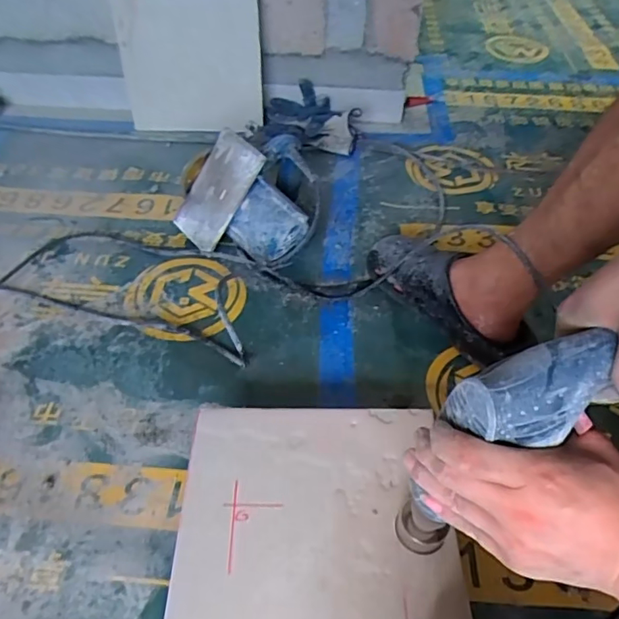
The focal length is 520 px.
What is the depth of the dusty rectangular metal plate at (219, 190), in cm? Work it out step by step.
Edges: (246, 141), (191, 242)
True size ≈ 16.9 cm
Apparent size = √((246 - 191)² + (242 - 141)²) = 115 px
Distance from the camera = focal length · true size / apparent size = 520 · 16.9 / 115 = 76.4 cm
